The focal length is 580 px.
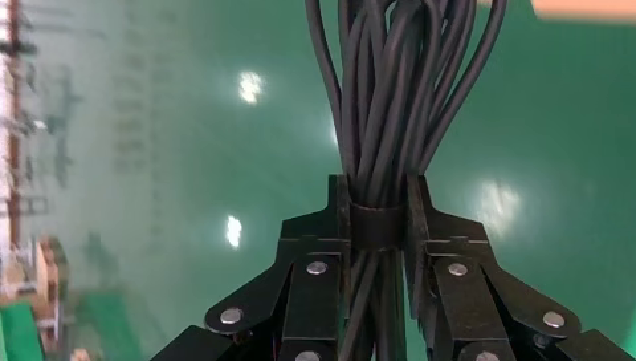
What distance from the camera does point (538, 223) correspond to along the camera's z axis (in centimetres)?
43.1

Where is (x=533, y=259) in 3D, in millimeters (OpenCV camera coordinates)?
(167, 61, 437)

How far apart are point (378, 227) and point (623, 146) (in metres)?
0.29

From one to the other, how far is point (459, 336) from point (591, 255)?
0.34 meters

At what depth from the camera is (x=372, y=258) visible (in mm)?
159

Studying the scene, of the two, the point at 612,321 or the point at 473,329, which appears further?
the point at 612,321

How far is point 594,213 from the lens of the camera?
39.6cm

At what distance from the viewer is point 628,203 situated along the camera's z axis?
0.38 metres

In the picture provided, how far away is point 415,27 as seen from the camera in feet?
0.48

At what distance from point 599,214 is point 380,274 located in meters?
0.29

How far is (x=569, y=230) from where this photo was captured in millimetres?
411

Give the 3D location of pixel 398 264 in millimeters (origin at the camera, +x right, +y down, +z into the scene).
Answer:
(23, 24, 162)

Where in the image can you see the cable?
(403,44)

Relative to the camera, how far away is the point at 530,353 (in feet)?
0.34

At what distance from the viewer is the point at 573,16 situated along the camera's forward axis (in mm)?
399

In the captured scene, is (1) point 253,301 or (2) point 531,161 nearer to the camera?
(1) point 253,301

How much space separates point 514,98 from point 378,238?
0.33 metres
